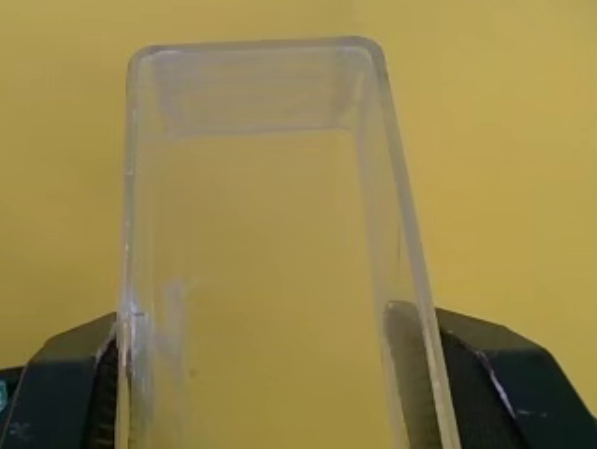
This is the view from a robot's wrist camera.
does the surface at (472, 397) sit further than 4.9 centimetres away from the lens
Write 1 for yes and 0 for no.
1
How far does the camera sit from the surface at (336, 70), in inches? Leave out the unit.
4.5
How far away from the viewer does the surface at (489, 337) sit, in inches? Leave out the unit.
3.2
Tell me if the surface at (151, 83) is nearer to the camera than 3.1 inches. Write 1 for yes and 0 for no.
0
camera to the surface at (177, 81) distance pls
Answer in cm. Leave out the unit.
10.9
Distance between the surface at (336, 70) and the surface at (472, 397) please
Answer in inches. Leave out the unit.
2.2
